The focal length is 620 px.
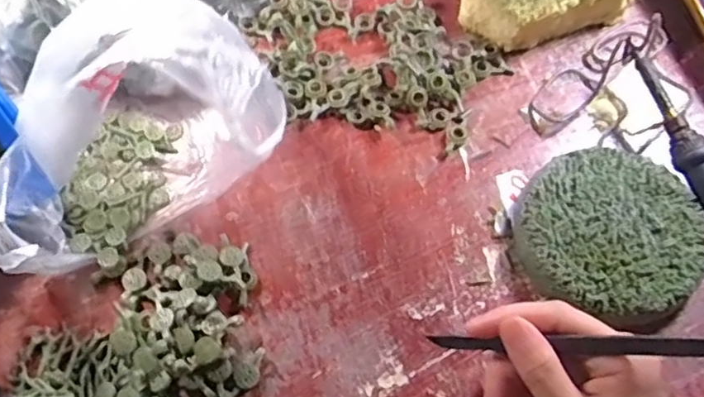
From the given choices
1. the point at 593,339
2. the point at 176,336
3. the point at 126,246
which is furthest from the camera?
the point at 126,246

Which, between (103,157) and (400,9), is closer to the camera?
(103,157)

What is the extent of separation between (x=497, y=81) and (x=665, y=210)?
136 mm

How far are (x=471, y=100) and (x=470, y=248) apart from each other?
106 mm

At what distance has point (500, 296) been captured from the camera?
14.49 inches

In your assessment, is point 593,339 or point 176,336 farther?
point 176,336

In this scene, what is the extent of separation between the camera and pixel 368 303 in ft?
1.198

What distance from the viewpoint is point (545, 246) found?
358 millimetres

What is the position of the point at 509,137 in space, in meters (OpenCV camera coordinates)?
(0.103, -0.040, 0.413)

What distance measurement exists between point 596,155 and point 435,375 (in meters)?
0.165

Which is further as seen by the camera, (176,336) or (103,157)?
(103,157)

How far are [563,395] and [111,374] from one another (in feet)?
0.770

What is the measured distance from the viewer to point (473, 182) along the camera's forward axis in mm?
401

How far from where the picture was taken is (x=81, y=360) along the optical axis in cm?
34.4

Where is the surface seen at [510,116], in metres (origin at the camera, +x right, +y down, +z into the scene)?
(0.105, -0.055, 0.420)

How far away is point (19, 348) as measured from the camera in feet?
1.150

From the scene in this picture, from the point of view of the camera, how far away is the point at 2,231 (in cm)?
31.2

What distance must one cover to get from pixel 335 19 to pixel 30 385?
1.014 feet

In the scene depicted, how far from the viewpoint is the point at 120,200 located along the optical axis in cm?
37.9

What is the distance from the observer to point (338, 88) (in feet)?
1.386

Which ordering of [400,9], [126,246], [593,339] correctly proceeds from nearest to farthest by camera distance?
[593,339] → [126,246] → [400,9]

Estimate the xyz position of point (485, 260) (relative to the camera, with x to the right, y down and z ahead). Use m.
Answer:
(0.080, 0.037, 0.376)

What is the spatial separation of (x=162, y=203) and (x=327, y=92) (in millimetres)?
132
